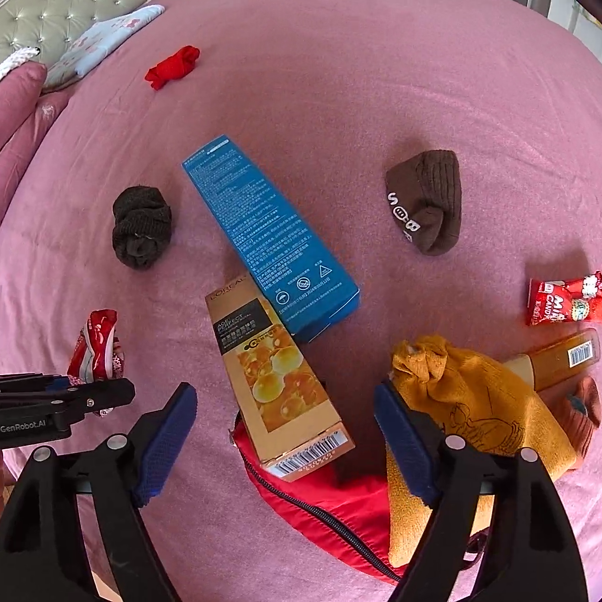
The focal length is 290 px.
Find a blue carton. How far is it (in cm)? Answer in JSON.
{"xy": [296, 272], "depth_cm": 16.0}
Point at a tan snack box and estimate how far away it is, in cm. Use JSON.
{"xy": [296, 429], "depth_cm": 9.9}
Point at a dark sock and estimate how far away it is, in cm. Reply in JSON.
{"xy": [141, 233], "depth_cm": 21.2}
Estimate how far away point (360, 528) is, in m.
0.140
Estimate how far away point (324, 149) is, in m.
0.226
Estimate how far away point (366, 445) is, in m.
0.173
